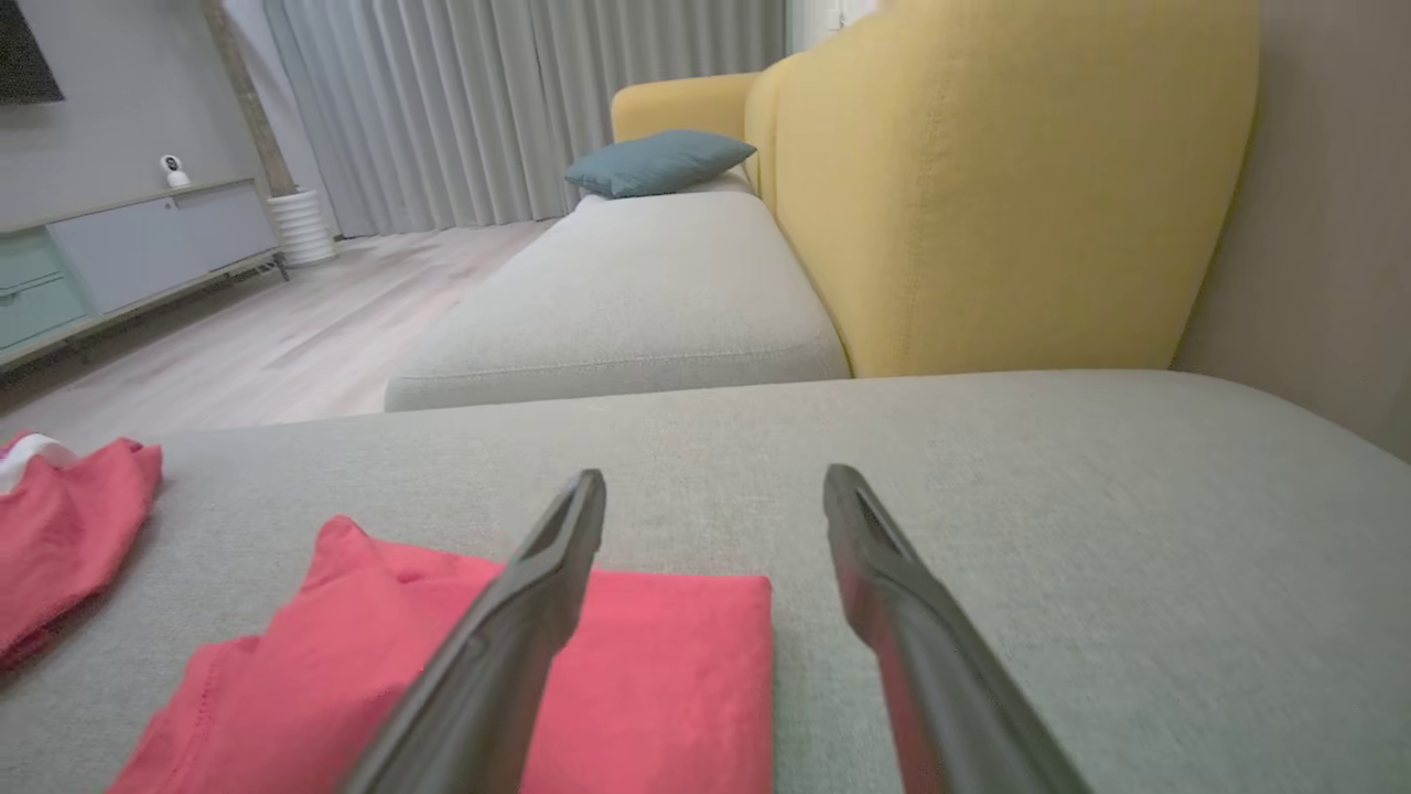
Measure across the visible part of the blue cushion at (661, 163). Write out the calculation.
Physical size ~ 54.7 cm
Endpoints: (575, 185), (744, 142)
Apparent size = sqrt((744 - 575)**2 + (185 - 142)**2) = 174 px
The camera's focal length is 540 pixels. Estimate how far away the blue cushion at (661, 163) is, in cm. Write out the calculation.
Depth = focal length * physical size / apparent size = 540 * 54.7 / 174 = 169.8 cm
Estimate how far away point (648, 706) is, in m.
0.170
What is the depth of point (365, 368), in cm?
156.7
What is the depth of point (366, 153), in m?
3.408
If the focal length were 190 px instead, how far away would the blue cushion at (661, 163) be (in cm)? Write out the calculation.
Depth = focal length * physical size / apparent size = 190 * 54.7 / 174 = 59.7 cm
